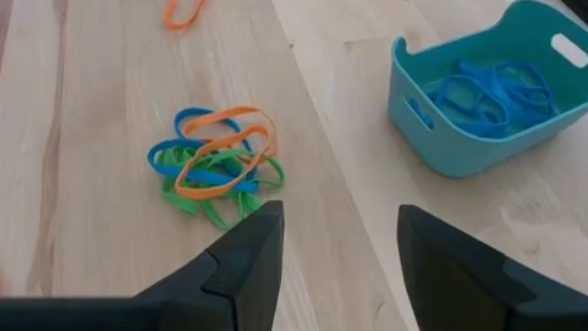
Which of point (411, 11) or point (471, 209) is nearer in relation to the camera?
point (471, 209)

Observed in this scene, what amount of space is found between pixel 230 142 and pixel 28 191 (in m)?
0.134

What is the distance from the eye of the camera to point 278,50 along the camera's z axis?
344mm

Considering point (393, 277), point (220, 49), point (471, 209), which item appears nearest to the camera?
point (393, 277)

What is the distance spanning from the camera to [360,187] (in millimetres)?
273

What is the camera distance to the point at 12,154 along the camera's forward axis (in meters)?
0.279

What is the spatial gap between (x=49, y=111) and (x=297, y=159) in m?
0.190

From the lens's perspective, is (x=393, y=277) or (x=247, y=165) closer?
(x=393, y=277)

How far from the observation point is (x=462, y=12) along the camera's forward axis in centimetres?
38.3

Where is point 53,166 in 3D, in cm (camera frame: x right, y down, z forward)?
(-16.4, 0.1, 27.5)

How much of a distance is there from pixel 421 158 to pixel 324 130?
2.91 inches

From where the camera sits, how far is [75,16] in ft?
1.181

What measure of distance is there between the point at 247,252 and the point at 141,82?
0.282 metres

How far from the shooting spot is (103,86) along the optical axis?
0.315 meters

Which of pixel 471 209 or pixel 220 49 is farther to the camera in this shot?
pixel 220 49

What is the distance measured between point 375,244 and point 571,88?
203 millimetres

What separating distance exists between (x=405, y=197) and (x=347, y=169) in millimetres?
44

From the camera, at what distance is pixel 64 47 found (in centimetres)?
33.8

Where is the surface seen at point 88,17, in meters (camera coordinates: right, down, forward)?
(-0.187, -0.135, 0.360)

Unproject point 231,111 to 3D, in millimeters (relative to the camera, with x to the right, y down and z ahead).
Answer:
(-46, -40, 295)

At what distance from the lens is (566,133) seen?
304 mm

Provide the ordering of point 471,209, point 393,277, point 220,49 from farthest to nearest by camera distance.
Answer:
point 220,49, point 471,209, point 393,277

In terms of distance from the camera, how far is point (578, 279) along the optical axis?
0.792 feet
